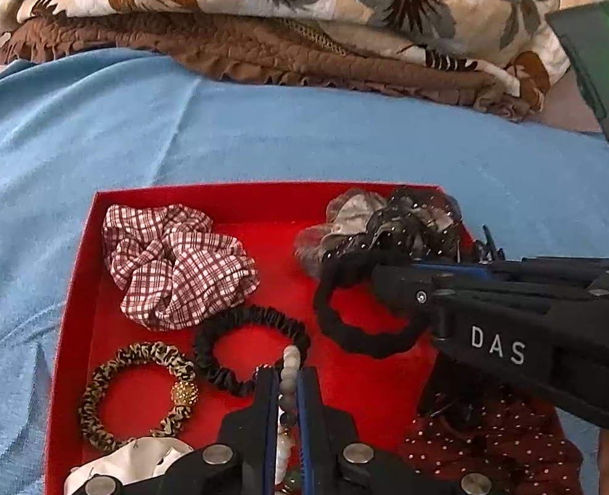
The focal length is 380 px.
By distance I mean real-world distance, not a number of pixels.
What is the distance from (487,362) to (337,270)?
11.1cm

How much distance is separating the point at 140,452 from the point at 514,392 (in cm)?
17.4

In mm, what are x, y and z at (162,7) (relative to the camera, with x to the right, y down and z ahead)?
(-162, -288, 361)

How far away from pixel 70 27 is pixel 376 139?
46.7cm

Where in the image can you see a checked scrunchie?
[180, 269]

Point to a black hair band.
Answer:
[353,324]

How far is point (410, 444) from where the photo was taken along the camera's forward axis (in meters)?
0.15

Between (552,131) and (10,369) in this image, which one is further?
(552,131)

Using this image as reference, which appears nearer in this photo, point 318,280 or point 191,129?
point 318,280

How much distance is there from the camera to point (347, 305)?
21.7 cm

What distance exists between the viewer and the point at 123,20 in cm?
41.1

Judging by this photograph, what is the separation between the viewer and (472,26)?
1.271 feet

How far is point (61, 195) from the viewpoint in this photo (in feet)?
0.84

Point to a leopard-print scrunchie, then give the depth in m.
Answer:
(137, 398), 0.159 m

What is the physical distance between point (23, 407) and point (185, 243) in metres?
0.13

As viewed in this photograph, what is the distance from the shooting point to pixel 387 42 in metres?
0.41

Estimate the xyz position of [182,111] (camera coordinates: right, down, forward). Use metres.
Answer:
(-0.123, -0.142, 0.358)

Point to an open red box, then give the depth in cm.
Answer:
[267,195], 24.0 cm

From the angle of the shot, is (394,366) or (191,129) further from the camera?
(191,129)

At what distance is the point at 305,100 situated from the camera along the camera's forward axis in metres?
0.41

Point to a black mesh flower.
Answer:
[390, 225]

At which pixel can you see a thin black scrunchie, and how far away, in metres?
[251, 355], 0.187 metres

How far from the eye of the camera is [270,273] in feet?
0.74
